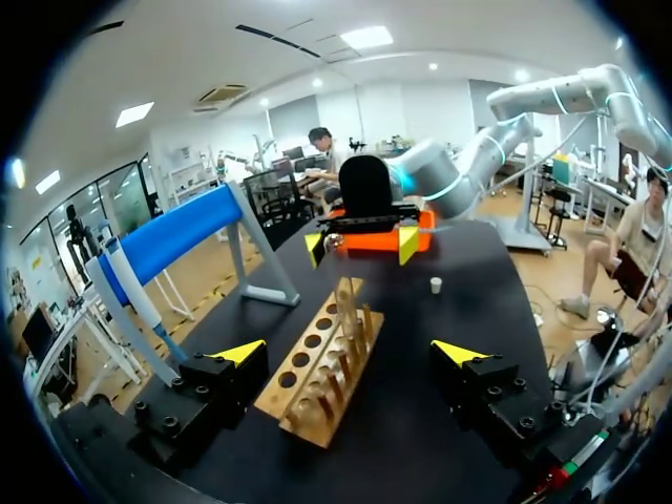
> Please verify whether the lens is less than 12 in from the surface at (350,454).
yes
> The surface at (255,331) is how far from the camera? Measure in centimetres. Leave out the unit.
39.6
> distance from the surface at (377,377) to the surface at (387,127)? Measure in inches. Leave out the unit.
207.0
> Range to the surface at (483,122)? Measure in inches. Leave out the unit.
139.0
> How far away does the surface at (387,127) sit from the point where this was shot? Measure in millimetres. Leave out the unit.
4338
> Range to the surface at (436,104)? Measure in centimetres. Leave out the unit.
367.3
